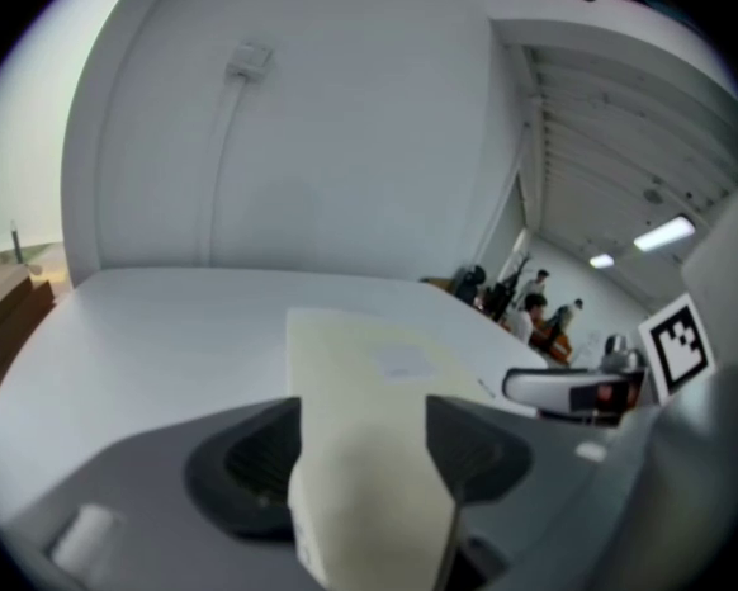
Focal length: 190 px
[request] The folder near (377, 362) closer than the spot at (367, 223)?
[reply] Yes.
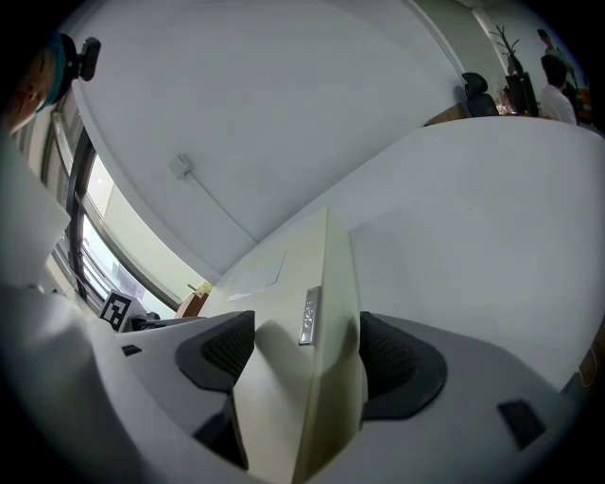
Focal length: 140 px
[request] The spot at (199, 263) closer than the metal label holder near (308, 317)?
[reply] No.
